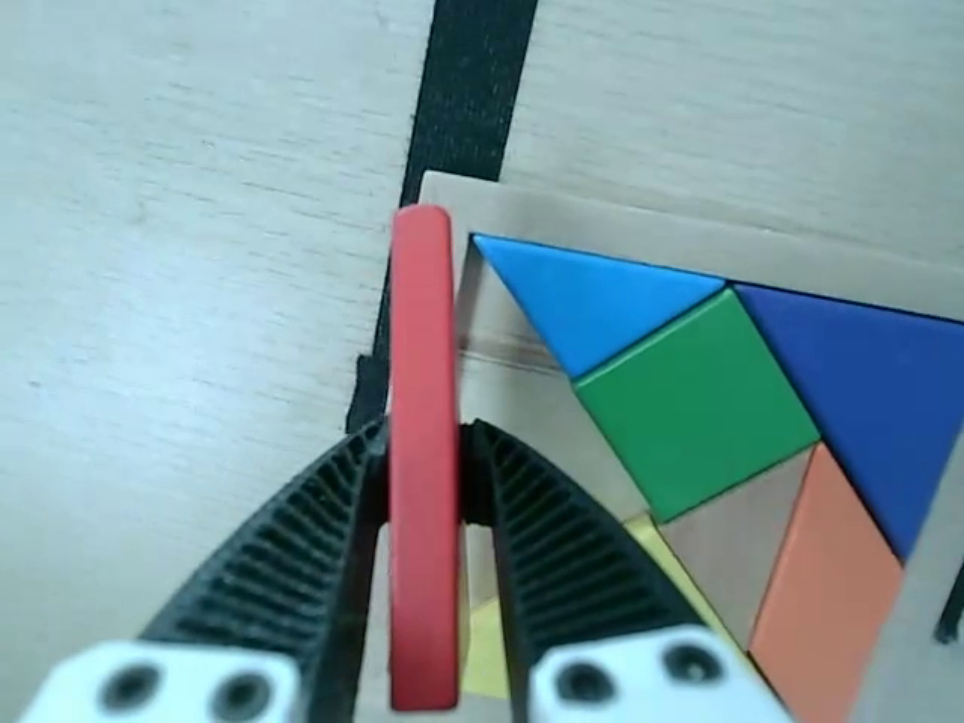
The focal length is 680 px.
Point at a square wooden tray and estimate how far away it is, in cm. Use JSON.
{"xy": [633, 232], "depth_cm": 13.4}
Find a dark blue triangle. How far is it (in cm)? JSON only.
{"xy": [874, 378], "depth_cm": 13.1}
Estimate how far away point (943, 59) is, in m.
0.12
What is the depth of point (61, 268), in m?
0.15
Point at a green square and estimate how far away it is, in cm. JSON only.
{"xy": [693, 398], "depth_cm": 13.5}
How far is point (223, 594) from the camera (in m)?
0.09
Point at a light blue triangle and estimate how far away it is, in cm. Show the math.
Position in the image: (580, 294)
Endpoints: (577, 376), (599, 256)
Apparent size = √((599 - 577)² + (376 - 256)²) = 122 px
Actual size ≈ 2.4 cm
Depth = focal length × actual size / apparent size = 680 × 2.4 / 122 = 13.4 cm
